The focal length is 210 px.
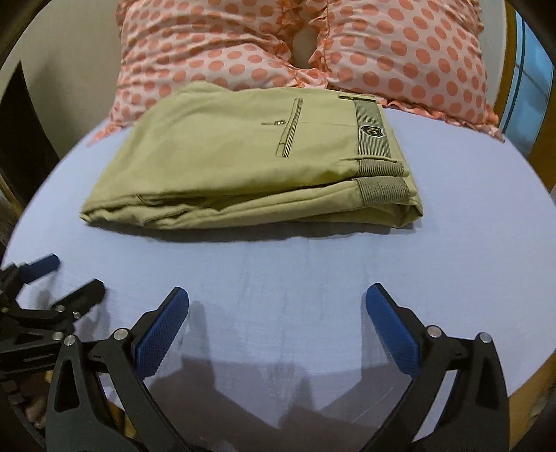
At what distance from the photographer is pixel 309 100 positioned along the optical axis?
0.232 metres

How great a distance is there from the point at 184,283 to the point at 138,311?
0.041 meters

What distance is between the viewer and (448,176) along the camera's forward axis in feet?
0.572

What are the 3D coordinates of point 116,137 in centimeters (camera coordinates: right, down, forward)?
(-32.2, -17.6, 30.9)

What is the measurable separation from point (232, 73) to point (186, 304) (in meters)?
0.365

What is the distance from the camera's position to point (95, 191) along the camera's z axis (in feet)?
0.572

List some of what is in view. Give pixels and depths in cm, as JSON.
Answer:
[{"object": "sheet", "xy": [452, 226], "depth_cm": 13.6}]

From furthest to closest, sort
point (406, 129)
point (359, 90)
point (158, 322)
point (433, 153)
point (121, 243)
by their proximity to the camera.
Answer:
point (359, 90), point (406, 129), point (433, 153), point (121, 243), point (158, 322)

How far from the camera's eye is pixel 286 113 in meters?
0.217

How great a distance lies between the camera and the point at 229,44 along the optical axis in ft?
0.993

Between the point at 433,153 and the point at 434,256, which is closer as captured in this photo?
the point at 434,256

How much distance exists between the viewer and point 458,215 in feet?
0.467

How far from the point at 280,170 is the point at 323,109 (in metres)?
0.138

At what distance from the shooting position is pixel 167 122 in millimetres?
223

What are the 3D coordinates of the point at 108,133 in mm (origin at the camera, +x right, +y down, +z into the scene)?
(-380, -207, 336)

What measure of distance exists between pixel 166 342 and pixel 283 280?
0.246ft

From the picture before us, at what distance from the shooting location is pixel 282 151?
165mm

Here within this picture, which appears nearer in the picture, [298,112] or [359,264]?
[359,264]
